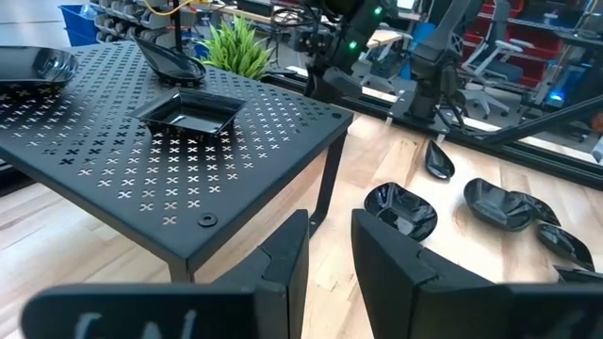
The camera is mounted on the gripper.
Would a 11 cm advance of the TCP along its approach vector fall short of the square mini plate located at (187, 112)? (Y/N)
Y

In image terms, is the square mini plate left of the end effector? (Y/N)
Y

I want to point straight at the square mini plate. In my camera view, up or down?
up

